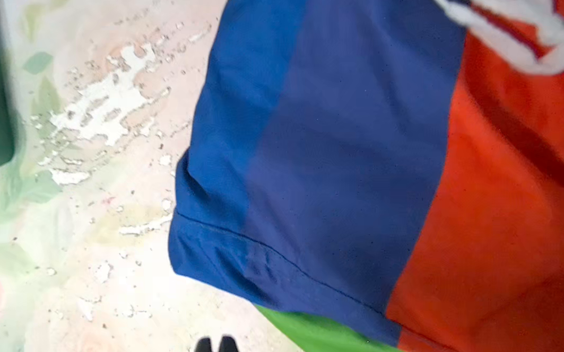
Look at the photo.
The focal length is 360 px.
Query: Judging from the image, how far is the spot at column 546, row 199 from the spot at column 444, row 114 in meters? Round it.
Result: 0.04
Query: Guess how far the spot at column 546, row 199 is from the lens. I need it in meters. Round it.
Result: 0.14
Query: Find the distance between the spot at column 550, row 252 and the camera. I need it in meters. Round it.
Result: 0.14
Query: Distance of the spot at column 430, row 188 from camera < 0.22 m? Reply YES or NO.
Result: YES
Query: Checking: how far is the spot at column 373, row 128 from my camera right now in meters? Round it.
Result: 0.15
